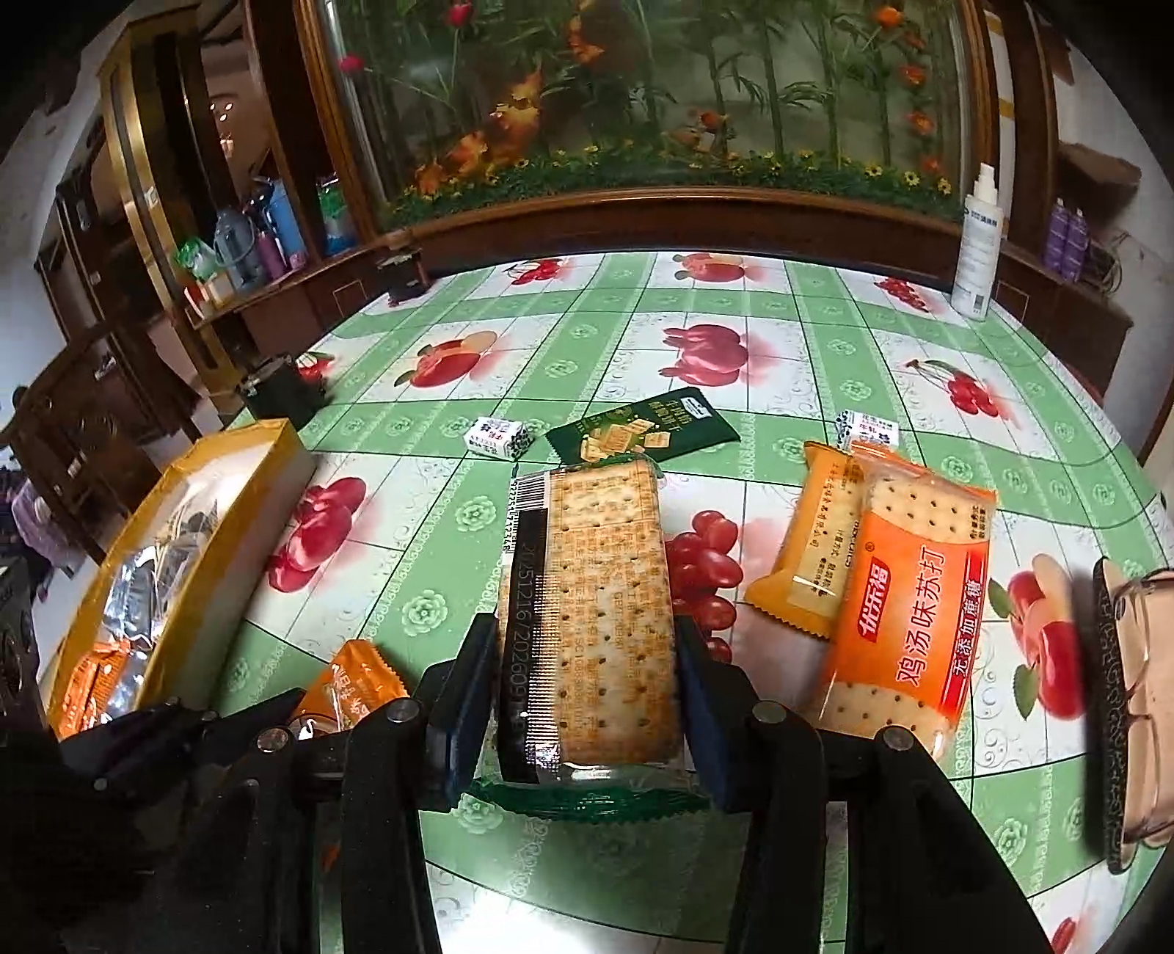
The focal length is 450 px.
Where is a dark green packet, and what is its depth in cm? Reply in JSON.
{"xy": [670, 425], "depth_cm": 23.0}
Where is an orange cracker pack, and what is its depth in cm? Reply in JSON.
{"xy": [899, 664], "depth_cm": 11.0}
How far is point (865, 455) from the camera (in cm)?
15.1
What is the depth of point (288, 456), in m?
0.25
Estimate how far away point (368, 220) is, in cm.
109.4
